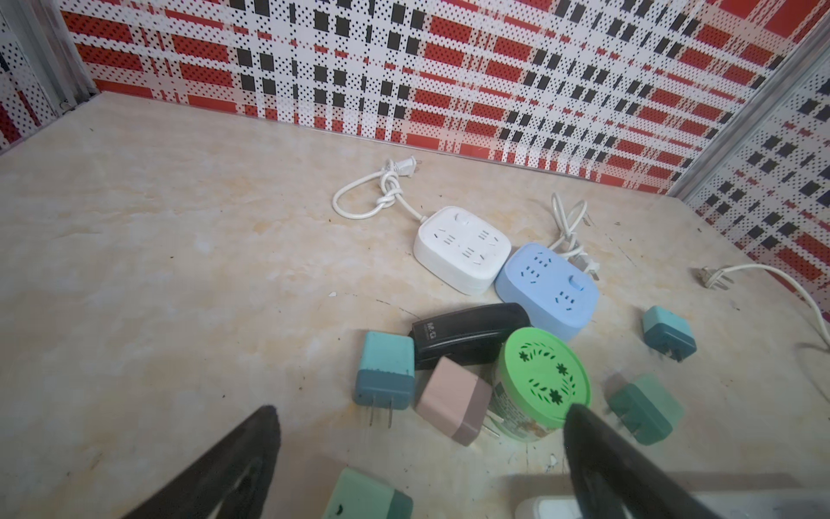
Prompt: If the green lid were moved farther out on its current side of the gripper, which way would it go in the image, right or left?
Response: Right.

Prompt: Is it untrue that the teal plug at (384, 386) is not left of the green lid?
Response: Yes.

